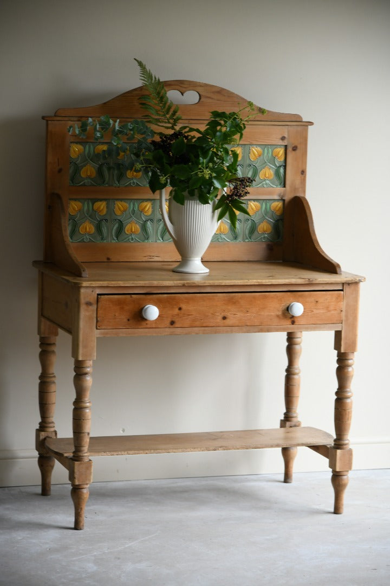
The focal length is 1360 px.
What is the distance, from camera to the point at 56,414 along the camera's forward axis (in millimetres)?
5525

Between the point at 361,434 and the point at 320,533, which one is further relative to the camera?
the point at 361,434

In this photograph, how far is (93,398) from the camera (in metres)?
5.55

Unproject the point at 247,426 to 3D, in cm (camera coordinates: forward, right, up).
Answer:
(585, 23, -57)

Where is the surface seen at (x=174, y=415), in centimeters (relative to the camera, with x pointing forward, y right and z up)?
(571, -9, -52)

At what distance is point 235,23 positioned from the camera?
5.54 m

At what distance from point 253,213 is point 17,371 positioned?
115 centimetres

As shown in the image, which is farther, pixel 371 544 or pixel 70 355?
pixel 70 355

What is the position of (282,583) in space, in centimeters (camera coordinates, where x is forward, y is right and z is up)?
(411, 27, -88)

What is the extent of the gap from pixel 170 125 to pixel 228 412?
130cm

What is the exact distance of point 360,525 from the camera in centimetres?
494

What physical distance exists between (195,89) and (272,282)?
102 centimetres

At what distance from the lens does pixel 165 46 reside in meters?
5.42

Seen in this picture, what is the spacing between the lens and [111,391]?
18.3 ft

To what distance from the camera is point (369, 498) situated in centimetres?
543

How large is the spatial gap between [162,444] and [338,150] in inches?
64.8

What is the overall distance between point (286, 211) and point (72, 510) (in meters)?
1.50

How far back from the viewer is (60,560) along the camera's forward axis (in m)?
4.31

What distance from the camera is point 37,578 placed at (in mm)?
4080

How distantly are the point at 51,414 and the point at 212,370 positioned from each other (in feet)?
2.79
